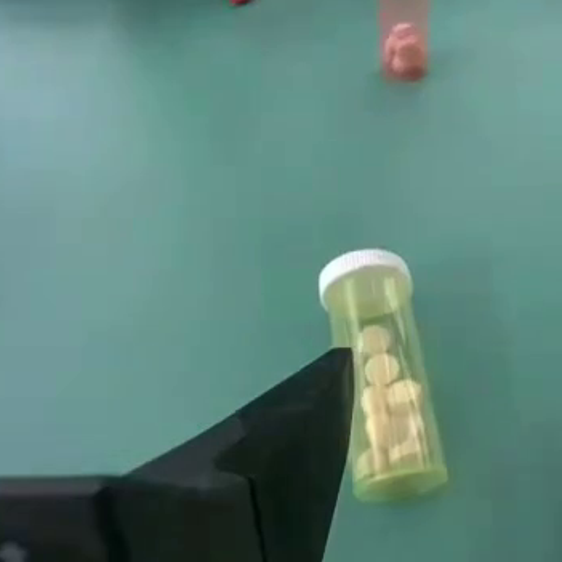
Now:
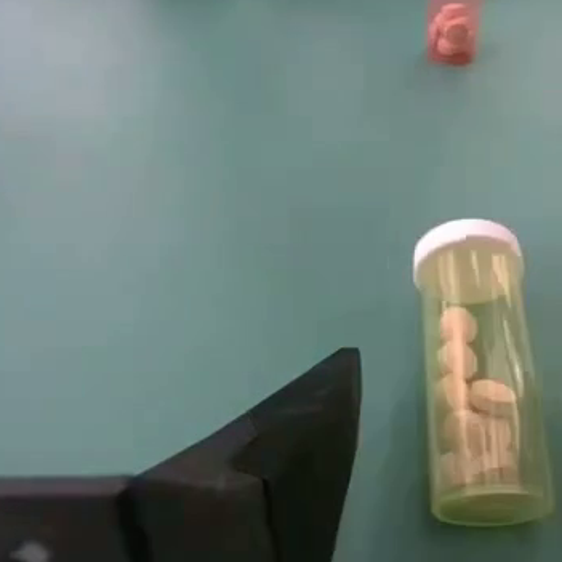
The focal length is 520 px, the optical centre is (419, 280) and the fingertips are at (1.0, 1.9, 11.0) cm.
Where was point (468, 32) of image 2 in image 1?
[419, 49]
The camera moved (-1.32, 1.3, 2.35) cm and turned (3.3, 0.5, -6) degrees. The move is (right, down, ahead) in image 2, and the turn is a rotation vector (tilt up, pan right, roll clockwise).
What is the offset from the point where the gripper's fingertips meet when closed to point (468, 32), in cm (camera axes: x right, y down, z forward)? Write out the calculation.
In image 1: (419, 49)
Lens distortion: small
With the camera's turn undone = (419, 49) rotated by (-3.3, -0.5, 6) degrees = (437, 85)
Disparity in y = 85 - 32 = 53 px
Pixels from centre = 85 - 280 = -195 px
Depth = (focal length × move down - pixels from centre × move ahead) / disparity = (520 × 1.3 - (-195) × 2.35) / 53 = (676 - (-458.25)) / 53 = 1134.25 / 53 = 21.4 cm
Right of the camera = (x - centre x) × depth / focal length = (468 - 419) × 21.4 / 520 = 2.0 cm
Down from the camera = (y - centre y) × depth / focal length = (32 - 280) × 21.4 / 520 = -10.2 cm
From the fingertips = (right, down, depth) - fingertips = (2.0, -10.2, 21.4) - (1.0, 1.9, 11.0) = (1.0, -12.1, 10.4) cm
Would closing now pinch that exact spot? no
